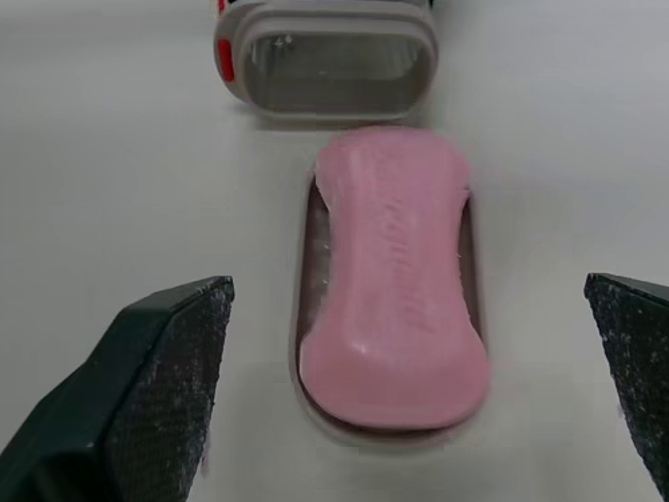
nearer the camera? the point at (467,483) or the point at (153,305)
Pretty sure it's the point at (153,305).
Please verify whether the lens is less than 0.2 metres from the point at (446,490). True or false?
True
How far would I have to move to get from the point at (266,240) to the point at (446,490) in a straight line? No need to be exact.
~0.08 metres
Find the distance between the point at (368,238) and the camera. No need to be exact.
It's 0.14 metres away.
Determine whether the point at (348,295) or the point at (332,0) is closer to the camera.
The nearer one is the point at (348,295).
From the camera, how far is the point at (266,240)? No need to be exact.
0.16 metres.
